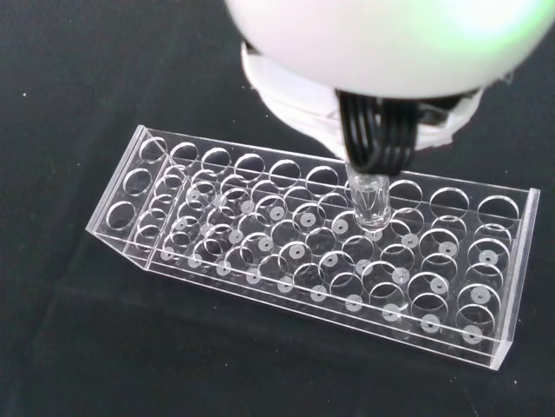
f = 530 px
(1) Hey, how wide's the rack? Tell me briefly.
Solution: 4.0 inches, roughly.
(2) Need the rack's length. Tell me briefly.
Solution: That's around 9.4 inches.
